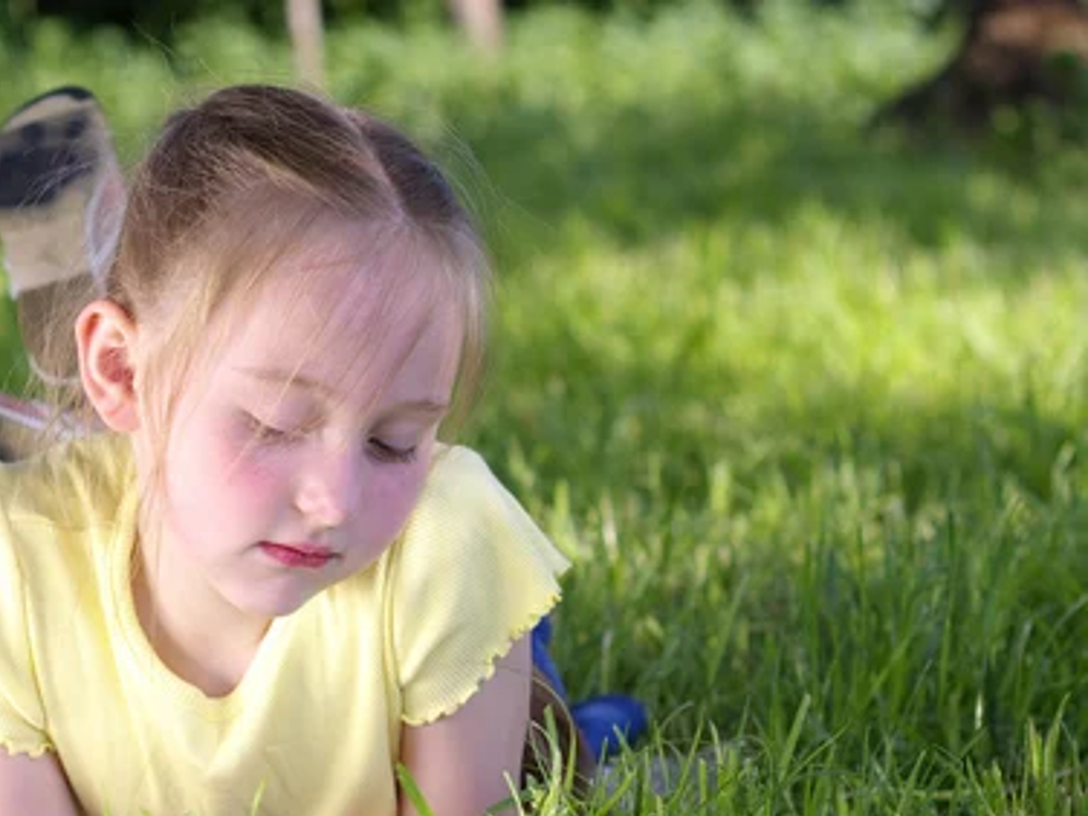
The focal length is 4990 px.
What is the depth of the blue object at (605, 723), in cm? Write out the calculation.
Opposite edges: (580, 736), (644, 707)
Actual size: about 2.8 cm
Size in the image = sqrt((644 - 580)^2 + (736 - 707)^2) = 70 px
Distance from the camera = focal length * actual size / size in the image = 4990 * 2.8 / 70 = 199.6 cm
